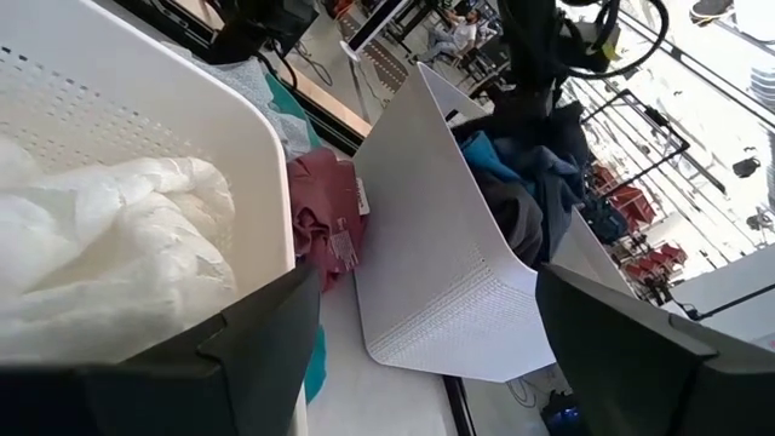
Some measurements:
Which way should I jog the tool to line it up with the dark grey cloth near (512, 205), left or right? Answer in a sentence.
With respect to the fingers, the dark grey cloth near (512, 205) is located on the right.
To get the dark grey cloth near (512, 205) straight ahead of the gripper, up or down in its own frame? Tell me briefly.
The gripper should go down.
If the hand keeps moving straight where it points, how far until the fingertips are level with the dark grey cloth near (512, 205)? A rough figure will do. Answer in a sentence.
Only counting the approach direction, the dark grey cloth near (512, 205) is forward of the fingertip plane by 28 cm.
